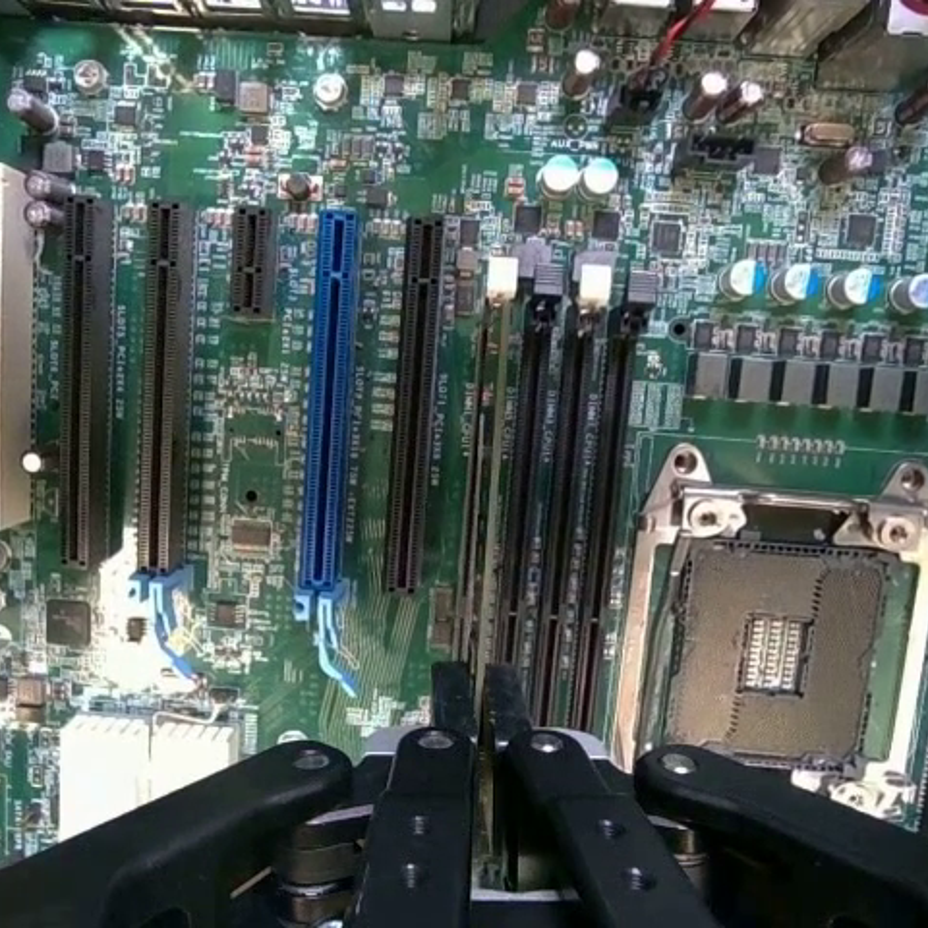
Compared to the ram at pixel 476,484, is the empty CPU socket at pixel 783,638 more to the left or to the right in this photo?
right
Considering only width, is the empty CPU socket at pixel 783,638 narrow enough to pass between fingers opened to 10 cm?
Yes.
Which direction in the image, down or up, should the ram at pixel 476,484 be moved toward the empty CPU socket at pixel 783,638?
down
